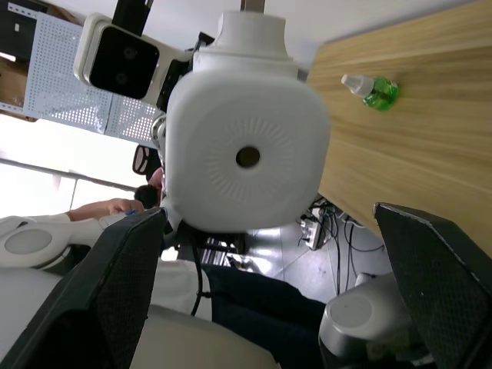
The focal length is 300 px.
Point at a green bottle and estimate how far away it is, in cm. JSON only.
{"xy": [378, 92], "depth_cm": 41.9}
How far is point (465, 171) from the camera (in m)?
0.298
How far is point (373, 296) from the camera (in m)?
0.430
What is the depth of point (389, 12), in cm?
44.2
